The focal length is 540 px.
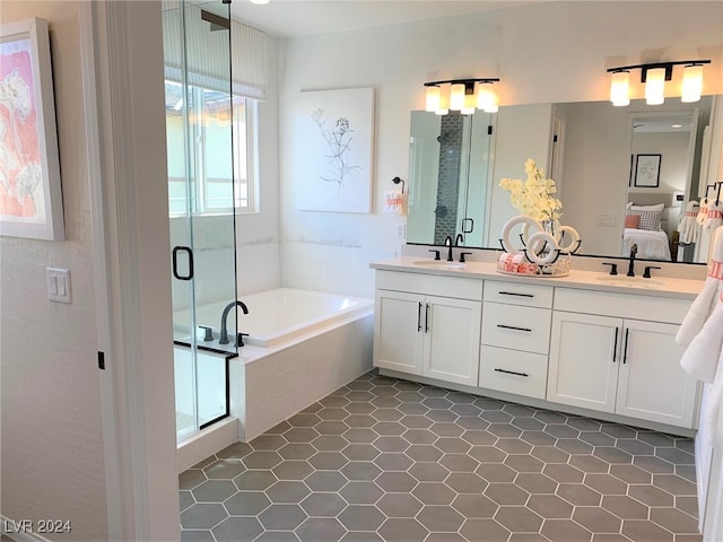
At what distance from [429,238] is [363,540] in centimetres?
250

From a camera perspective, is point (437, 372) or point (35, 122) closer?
point (35, 122)

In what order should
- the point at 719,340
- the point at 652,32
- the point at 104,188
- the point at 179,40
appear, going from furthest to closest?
the point at 652,32 > the point at 179,40 > the point at 719,340 > the point at 104,188

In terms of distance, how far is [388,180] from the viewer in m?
4.36

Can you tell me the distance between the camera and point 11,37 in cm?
171

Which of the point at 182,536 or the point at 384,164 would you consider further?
the point at 384,164

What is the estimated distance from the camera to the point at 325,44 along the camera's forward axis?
4453 millimetres

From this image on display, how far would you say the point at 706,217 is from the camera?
3041mm

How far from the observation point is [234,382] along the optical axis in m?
2.99

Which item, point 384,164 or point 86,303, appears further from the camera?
point 384,164

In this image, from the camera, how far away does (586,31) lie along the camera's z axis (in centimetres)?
352

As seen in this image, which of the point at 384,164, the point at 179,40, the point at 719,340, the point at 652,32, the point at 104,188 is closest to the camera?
the point at 104,188

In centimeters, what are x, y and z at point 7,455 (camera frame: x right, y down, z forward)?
(-137, 71, 208)

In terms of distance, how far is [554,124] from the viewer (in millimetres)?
3693

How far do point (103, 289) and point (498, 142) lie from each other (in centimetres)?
306

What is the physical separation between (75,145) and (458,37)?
3.08 metres

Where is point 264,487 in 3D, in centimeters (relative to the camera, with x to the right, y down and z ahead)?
(-46, 103, 256)

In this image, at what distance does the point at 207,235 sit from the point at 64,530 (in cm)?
155

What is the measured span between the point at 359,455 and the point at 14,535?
1551mm

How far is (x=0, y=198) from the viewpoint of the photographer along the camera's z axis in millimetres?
1885

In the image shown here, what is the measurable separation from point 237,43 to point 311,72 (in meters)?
0.66

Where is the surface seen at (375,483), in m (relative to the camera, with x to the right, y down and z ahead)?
(0.07, 1.03, 2.61)

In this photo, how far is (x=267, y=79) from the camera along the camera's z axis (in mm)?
4578
